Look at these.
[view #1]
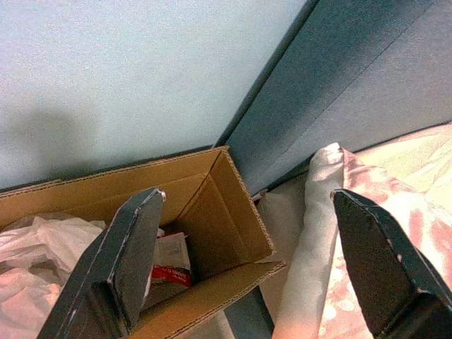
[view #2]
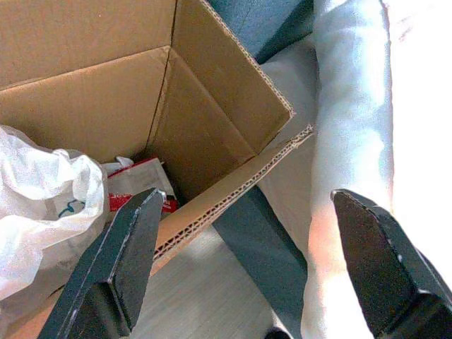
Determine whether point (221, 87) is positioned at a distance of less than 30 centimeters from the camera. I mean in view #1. No.
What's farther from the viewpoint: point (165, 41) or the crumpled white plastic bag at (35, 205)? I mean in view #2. point (165, 41)
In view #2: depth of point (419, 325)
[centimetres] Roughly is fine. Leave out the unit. 7
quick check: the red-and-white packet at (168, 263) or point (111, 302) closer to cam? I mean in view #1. point (111, 302)
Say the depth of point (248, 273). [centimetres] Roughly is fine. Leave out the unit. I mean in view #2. 63
